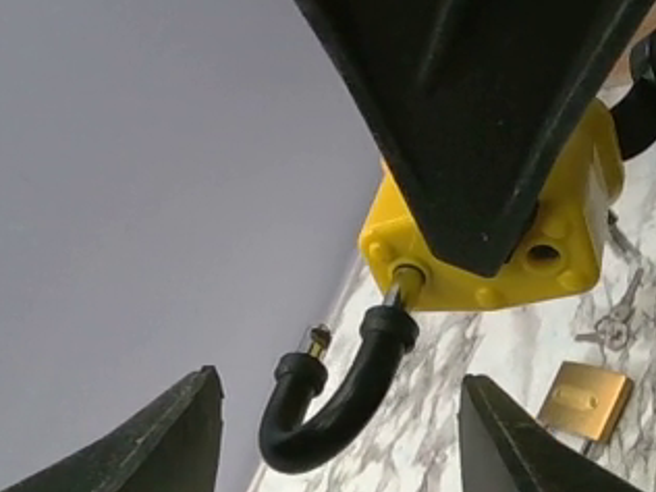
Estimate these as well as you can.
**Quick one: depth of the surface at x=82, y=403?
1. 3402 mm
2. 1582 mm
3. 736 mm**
3

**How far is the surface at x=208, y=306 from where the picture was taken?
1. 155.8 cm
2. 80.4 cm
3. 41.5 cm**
2

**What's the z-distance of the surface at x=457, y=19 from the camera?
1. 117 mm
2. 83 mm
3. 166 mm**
1

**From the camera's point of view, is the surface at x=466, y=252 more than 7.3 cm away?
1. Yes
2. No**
1

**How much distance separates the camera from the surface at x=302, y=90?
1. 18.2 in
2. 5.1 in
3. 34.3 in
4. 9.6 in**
3

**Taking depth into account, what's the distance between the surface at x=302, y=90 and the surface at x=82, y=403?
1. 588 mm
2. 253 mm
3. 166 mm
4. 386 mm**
4

